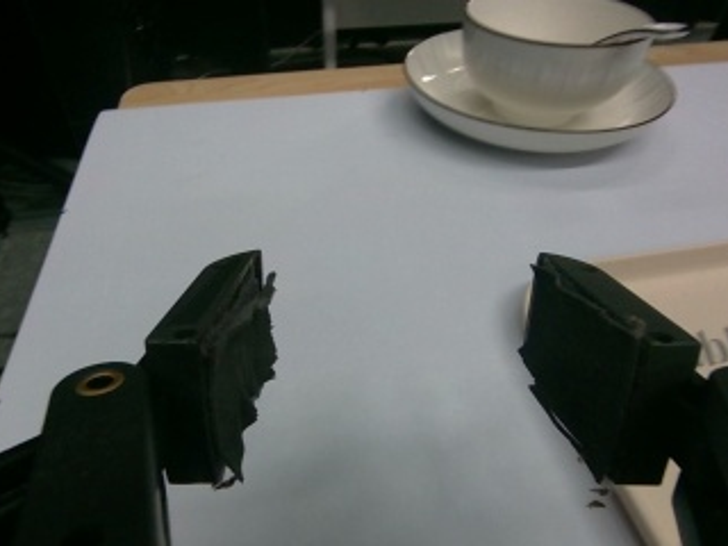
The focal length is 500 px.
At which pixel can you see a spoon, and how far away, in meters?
(642, 32), 0.300 meters

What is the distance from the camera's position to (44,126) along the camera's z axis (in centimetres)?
119.3

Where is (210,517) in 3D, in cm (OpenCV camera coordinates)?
(-5.0, 7.9, 15.8)

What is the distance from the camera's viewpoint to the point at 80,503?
0.049 meters

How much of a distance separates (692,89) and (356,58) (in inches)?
71.14

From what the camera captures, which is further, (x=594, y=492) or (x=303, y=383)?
(x=303, y=383)

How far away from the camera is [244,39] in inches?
61.62

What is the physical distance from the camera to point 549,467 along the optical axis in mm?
173

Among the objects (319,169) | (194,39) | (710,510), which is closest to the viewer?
(710,510)

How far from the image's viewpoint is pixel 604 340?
3.13 inches

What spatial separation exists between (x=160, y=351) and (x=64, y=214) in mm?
249

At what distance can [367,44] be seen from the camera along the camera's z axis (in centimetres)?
210.2

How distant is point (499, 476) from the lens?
17.0 centimetres

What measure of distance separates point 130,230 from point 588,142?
26.3 centimetres

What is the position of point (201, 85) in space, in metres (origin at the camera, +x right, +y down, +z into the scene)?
(-0.147, -0.170, 0.443)

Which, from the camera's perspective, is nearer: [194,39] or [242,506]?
[242,506]

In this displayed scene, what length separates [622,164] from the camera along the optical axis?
1.045 ft

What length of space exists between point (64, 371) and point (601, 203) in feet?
0.937
